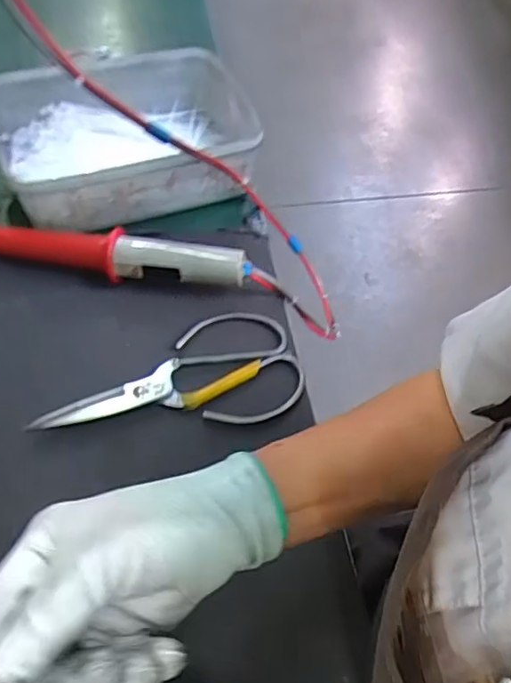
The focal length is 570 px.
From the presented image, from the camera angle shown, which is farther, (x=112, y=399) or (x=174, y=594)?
(x=112, y=399)

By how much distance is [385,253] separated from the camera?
59.81 inches

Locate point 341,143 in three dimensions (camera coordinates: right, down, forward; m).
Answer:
(0.252, -0.566, 1.670)

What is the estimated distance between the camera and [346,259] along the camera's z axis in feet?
4.888

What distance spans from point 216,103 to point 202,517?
0.479m

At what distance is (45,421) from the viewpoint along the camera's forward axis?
412 millimetres

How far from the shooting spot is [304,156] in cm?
164.0

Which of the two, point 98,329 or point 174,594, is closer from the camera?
point 174,594

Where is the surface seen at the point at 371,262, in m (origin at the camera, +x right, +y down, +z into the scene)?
(0.310, -0.206, 1.499)

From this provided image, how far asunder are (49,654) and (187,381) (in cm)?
24.0

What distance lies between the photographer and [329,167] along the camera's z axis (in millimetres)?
1652

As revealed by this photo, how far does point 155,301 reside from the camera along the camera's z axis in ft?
1.623

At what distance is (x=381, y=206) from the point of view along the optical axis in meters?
1.645

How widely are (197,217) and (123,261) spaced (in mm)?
108

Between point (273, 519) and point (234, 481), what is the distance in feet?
0.097

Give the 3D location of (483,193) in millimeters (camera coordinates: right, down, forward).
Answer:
(677, -438, 1671)

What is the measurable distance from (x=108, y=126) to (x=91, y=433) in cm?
31.7

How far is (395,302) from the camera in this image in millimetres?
1450

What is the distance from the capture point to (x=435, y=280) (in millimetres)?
1505

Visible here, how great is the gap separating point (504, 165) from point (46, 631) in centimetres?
183.8

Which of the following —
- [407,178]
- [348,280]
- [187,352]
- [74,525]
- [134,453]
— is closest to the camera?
[74,525]

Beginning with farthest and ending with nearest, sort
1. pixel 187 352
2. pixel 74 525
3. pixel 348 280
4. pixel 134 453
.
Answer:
pixel 348 280 → pixel 187 352 → pixel 134 453 → pixel 74 525

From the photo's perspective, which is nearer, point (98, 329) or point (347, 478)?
point (347, 478)
